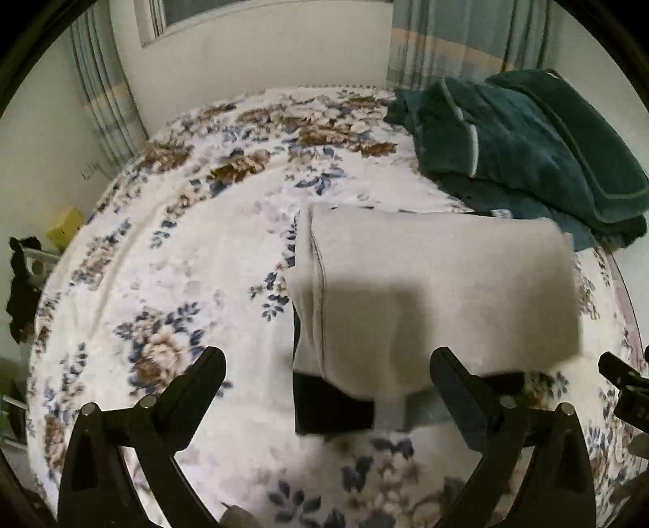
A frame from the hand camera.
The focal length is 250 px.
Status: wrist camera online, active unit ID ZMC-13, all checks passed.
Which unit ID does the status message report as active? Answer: The active unit ID is ZMC-13.
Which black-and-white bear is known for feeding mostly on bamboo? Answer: The giant panda feeds mostly on bamboo.
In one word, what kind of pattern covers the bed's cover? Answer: Floral
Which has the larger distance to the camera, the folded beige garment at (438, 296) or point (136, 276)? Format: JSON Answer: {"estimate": "point (136, 276)"}
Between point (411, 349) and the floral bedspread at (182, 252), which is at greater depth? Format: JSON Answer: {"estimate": "floral bedspread at (182, 252)"}
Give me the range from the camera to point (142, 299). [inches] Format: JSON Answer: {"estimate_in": 13.2}
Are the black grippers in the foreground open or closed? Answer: The grippers are open.
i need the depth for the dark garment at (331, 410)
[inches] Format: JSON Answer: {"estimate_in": 7.5}
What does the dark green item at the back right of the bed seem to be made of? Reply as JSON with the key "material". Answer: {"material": "fabric"}
